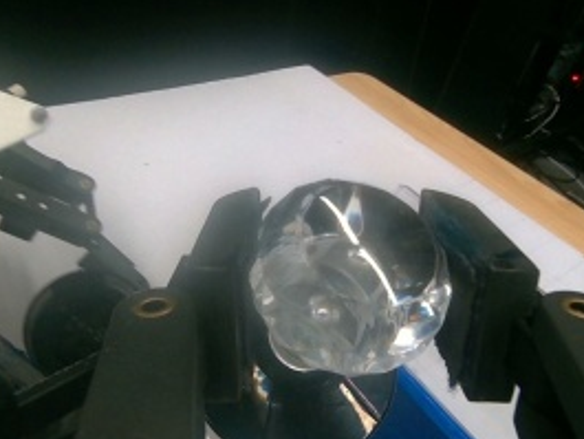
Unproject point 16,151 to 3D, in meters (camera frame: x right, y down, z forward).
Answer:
(-0.124, -0.031, 0.217)

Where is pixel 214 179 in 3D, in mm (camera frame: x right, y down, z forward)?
(-65, -34, 407)

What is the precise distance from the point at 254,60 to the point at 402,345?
138.7 cm

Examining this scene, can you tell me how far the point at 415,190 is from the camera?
430 millimetres

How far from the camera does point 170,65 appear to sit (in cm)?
118.1

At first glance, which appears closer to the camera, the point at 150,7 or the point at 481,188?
the point at 481,188

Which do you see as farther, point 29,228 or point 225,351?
point 29,228

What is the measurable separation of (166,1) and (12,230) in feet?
3.279

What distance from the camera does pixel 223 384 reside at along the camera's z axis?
0.076m

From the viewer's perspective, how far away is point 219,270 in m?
0.074

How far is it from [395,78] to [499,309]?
1544mm

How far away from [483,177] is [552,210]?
73 millimetres

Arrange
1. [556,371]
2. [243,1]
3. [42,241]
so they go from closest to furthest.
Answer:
1. [556,371]
2. [42,241]
3. [243,1]

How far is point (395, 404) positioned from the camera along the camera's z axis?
0.831 ft

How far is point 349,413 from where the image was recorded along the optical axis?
0.098 metres

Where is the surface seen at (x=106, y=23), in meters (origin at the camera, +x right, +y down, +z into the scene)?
(-0.390, -0.415, 1.011)

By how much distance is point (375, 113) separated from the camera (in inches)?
21.18

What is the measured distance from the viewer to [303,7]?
1.395m

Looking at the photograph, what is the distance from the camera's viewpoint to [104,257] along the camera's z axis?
0.772 feet

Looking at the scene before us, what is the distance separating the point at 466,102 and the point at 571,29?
55.9cm

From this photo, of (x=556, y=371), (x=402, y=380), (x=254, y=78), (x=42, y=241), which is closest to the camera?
(x=556, y=371)

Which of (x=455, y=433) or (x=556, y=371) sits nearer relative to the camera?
(x=556, y=371)

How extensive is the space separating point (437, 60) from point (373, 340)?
1.489 metres
